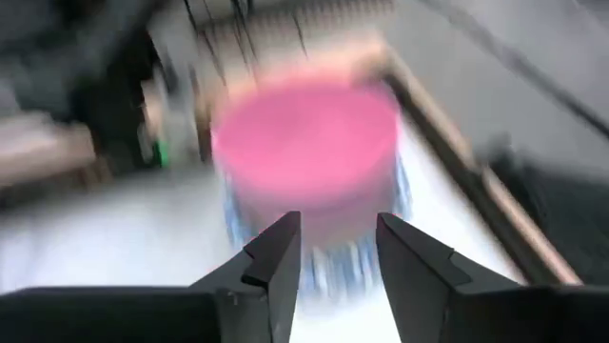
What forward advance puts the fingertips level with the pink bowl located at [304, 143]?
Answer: That'd be 0.155 m.
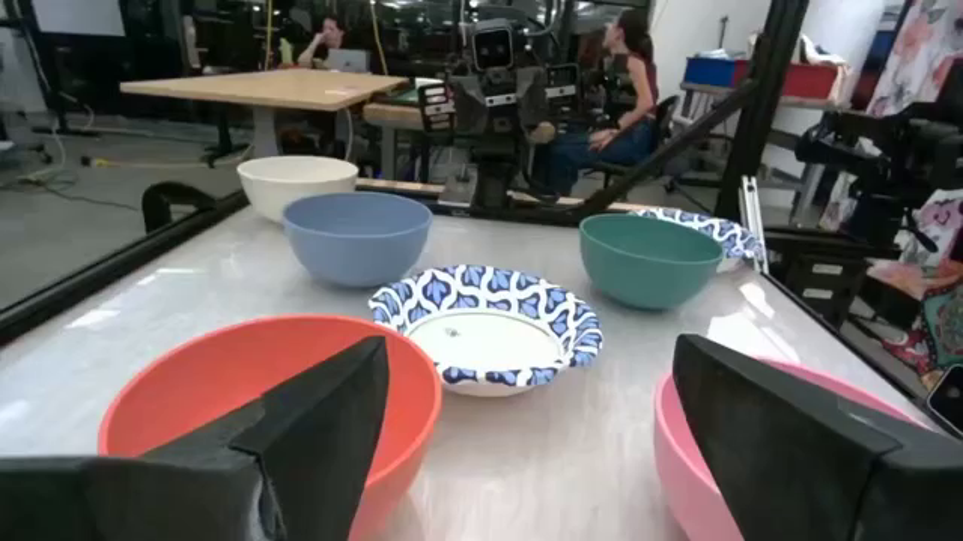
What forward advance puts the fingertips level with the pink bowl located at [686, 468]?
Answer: That'd be 0.078 m.
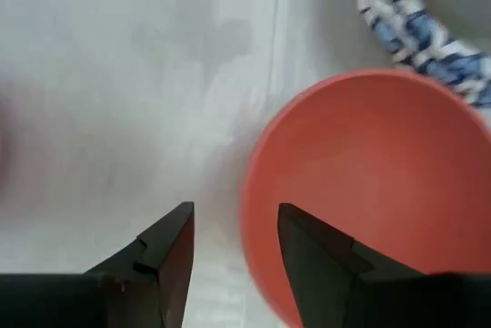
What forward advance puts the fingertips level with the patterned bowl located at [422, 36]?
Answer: That'd be 0.122 m.
